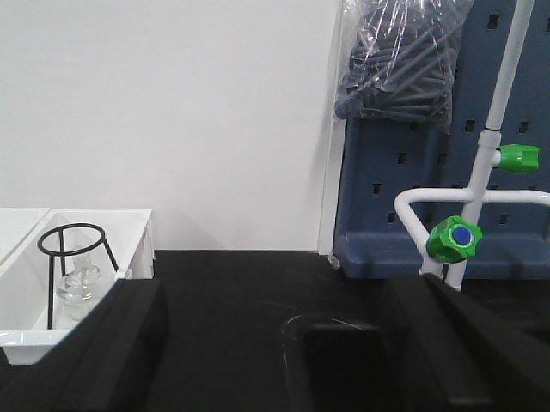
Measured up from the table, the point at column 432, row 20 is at 41 centimetres.
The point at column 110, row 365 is 37 centimetres above the table.
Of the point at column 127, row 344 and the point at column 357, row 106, the point at column 127, row 344 is higher.
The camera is 43 centimetres above the table.
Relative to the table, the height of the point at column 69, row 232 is 12 centimetres.
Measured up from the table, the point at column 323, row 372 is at 0 centimetres.
